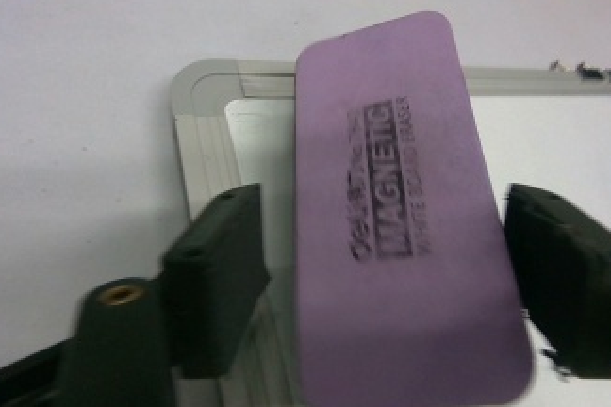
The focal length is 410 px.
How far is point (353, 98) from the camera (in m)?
0.105
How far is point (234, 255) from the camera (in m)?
0.079
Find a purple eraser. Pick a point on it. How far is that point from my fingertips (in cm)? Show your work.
Where the fingertips would meet: at (380, 227), depth ≈ 11.4 cm
Purple eraser: at (413, 338), depth ≈ 8.1 cm
Forward = object depth − fingertip depth = 8.1 − 11.4 = -3.3 cm
Right of the fingertips ≈ 0.4 cm
Down from the fingertips ≈ 2.0 cm
Distance = √(forward² + right² + down²) = √((-3.3)² + 0.4² + 2.0²) = 3.9 cm
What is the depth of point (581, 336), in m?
0.068
